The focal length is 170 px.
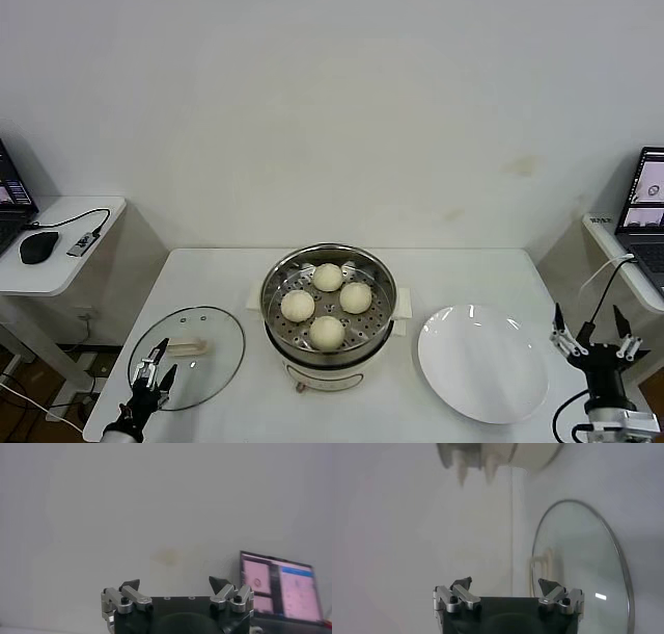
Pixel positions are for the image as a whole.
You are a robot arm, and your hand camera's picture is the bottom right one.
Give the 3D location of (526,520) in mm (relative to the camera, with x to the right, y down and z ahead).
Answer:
(83, -57, 510)

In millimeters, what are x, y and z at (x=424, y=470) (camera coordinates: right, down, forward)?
(-267, -248, 614)

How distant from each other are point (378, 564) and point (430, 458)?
0.422 meters

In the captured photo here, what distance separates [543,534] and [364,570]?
623mm

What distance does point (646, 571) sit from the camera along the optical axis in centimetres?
17.8

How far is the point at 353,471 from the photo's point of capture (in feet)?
1.904

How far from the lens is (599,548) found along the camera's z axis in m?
0.237

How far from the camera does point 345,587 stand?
59.2cm

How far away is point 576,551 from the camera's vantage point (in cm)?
28.8

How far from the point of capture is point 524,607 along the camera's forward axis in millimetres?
156

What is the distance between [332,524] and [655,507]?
83.2 centimetres

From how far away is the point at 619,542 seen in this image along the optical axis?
0.207 meters

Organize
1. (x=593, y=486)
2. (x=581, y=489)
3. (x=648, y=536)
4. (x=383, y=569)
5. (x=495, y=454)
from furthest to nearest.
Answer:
(x=383, y=569) > (x=495, y=454) > (x=581, y=489) > (x=593, y=486) > (x=648, y=536)

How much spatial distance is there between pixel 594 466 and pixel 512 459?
14.1 cm

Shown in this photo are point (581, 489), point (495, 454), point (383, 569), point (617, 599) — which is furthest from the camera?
point (383, 569)

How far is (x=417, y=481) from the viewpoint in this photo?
2.009 ft

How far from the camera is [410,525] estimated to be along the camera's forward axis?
2.017 feet

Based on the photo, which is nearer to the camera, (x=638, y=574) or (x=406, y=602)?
(x=638, y=574)

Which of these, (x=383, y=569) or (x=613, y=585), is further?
(x=383, y=569)

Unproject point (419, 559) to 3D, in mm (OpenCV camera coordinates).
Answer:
(-292, 72, 624)

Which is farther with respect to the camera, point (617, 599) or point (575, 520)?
point (575, 520)

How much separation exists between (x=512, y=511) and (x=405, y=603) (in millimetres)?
526

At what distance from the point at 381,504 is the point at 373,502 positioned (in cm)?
2.5
